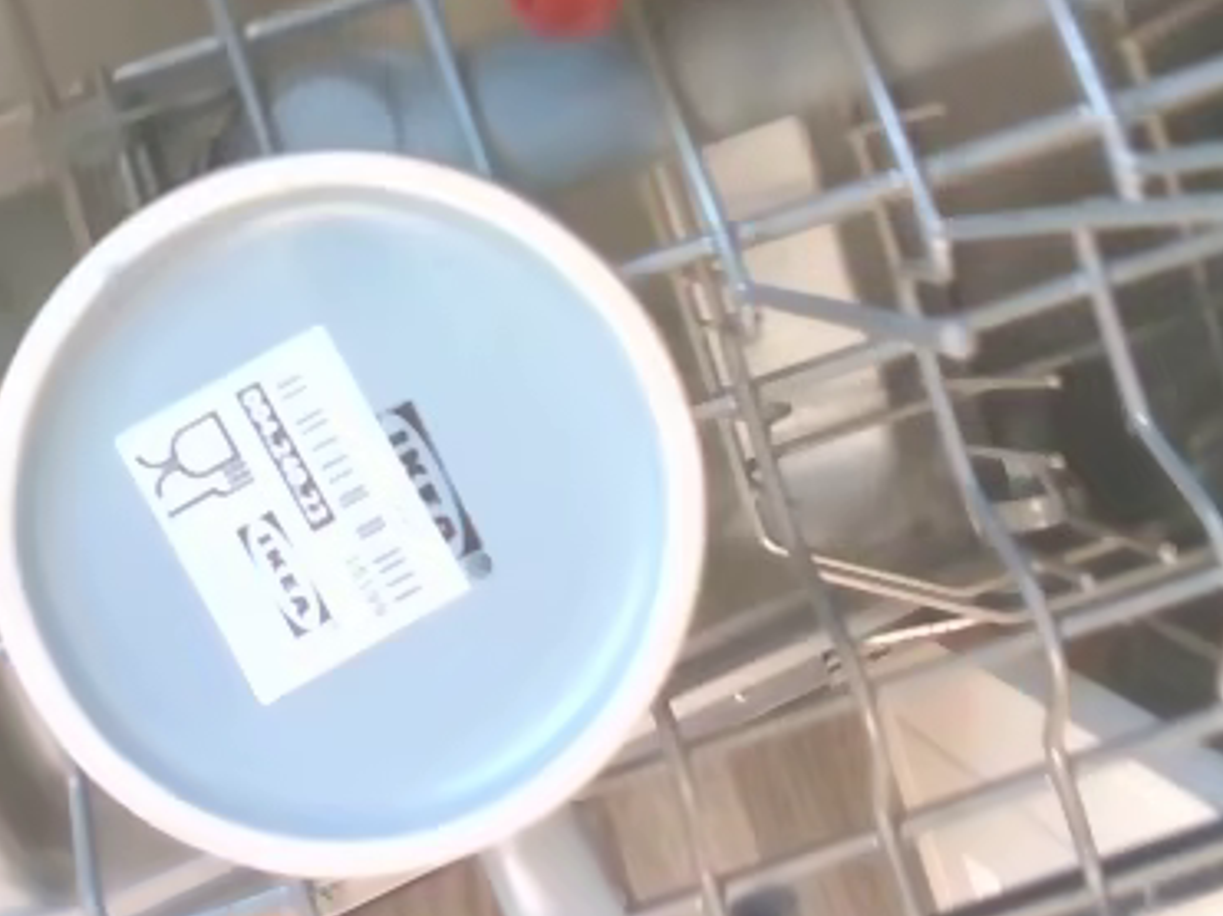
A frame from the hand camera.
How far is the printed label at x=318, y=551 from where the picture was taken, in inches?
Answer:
The printed label at x=318, y=551 sits about 8.1 in away.
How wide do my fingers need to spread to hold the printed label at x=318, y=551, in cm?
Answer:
About 2.8 cm across.
